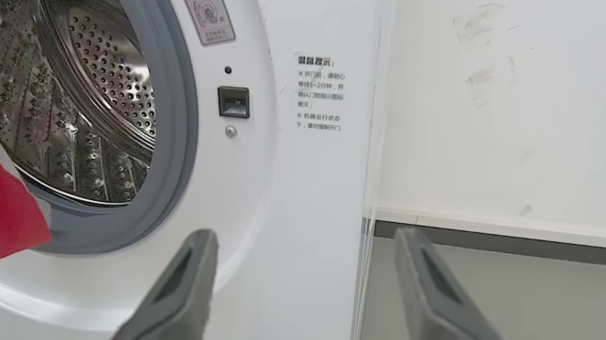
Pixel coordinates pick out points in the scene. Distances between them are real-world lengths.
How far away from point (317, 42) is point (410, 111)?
2.144ft

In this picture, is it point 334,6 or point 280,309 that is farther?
point 280,309

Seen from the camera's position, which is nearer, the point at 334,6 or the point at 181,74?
the point at 334,6

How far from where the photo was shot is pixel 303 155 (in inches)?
12.32

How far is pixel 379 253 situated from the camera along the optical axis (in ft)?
3.116

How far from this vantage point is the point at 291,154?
0.314m

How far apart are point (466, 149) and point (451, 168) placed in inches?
1.90

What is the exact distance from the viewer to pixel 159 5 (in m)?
0.313

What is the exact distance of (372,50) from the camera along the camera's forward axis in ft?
0.903

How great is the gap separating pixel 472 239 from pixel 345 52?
0.803 metres

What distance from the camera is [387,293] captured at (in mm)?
844

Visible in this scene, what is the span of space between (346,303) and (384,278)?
1.791ft

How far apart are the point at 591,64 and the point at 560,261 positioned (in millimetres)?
403

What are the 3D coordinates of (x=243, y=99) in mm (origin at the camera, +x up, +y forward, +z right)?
(50, 328, -42)

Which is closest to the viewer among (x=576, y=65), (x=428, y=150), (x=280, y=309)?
(x=280, y=309)

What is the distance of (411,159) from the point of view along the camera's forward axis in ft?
3.083

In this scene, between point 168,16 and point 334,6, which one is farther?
point 168,16

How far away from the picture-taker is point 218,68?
0.323 metres

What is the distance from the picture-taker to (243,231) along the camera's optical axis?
36.8cm

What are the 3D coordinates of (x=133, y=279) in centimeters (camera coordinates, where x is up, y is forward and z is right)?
(-10.7, 43.5, -16.8)

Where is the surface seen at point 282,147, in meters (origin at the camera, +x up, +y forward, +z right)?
(0.016, 0.314, -0.015)

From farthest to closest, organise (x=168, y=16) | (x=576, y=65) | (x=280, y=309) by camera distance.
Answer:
(x=576, y=65), (x=280, y=309), (x=168, y=16)

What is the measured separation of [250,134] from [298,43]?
0.082 meters
